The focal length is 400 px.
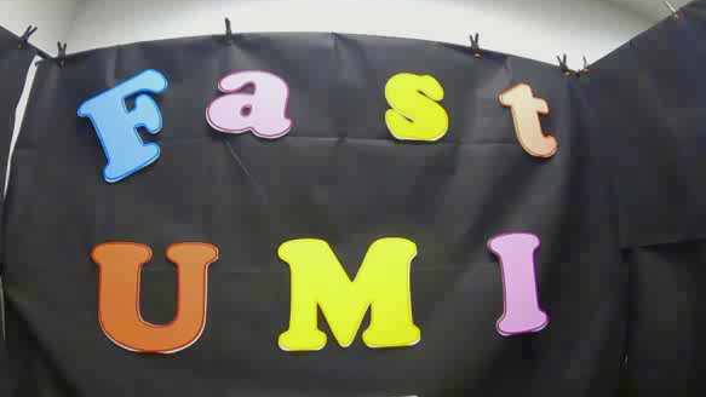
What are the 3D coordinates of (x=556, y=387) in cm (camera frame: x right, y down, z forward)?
(63.2, 56.8, 88.8)

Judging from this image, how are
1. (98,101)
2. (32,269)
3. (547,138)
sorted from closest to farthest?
(32,269)
(98,101)
(547,138)

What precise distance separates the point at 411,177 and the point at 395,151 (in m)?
0.086

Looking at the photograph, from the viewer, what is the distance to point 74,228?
762 mm

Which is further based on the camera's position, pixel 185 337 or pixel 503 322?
pixel 503 322

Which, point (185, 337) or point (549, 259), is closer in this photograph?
point (185, 337)

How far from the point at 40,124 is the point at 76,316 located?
0.627 meters

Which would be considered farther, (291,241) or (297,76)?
(297,76)

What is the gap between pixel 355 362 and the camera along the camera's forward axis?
82.2 centimetres

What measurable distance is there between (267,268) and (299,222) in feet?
0.484

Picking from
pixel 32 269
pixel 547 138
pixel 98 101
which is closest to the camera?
pixel 32 269

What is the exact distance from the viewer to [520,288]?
93.1cm

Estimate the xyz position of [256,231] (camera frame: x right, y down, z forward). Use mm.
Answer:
(-226, 87, 881)

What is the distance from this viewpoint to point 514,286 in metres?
0.931

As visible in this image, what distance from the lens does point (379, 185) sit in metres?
0.979

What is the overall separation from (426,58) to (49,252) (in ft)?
4.025

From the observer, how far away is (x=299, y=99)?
100.7cm

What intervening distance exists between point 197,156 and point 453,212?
2.188ft

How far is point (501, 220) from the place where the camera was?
1002 millimetres

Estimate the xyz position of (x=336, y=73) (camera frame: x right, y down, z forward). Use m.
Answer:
(-0.032, -0.405, 1.052)

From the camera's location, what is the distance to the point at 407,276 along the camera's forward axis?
3.000 feet

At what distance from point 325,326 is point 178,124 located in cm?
68.6

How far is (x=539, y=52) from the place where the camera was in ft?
4.457
